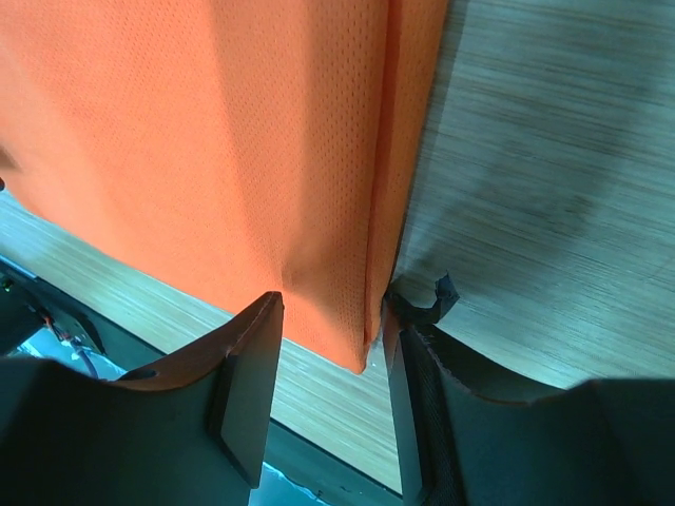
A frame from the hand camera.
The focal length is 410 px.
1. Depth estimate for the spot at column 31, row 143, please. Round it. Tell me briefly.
It's about 19 centimeters away.
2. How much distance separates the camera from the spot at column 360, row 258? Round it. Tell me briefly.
Approximately 12 centimeters.
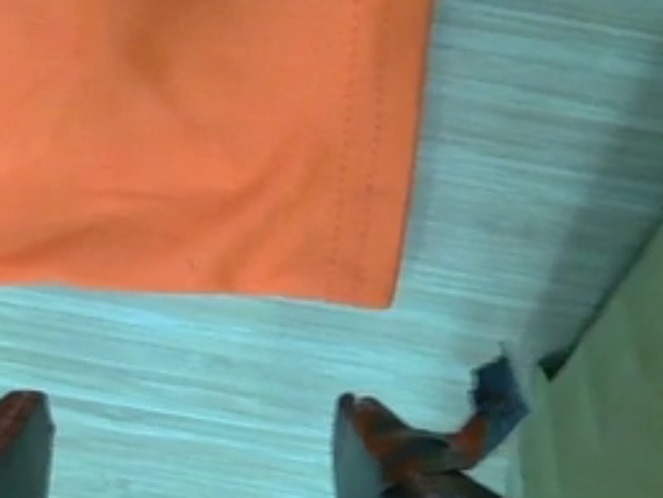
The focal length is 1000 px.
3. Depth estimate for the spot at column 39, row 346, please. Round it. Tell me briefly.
It's about 28 centimeters away.
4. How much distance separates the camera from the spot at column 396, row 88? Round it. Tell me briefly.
Approximately 23 centimeters.
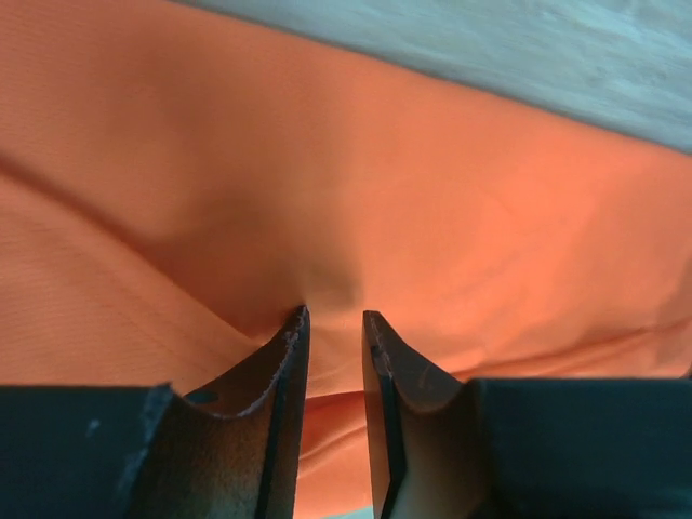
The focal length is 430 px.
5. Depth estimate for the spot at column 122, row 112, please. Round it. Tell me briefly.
It's about 9 centimeters away.
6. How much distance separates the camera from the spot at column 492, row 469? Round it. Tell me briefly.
Approximately 4 centimeters.
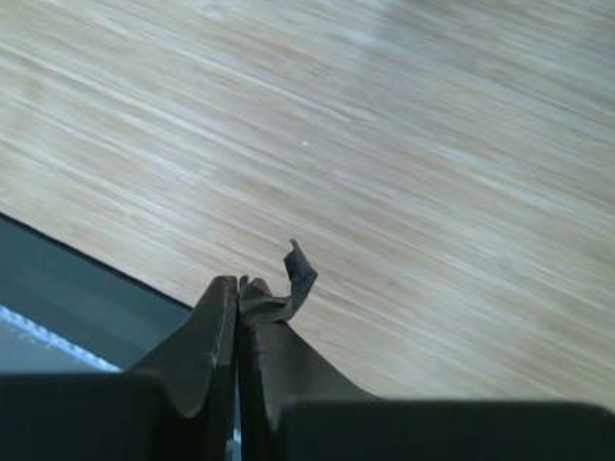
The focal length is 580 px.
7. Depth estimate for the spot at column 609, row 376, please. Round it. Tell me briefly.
It's about 27 centimeters away.
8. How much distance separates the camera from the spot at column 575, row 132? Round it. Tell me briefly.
Approximately 20 centimeters.
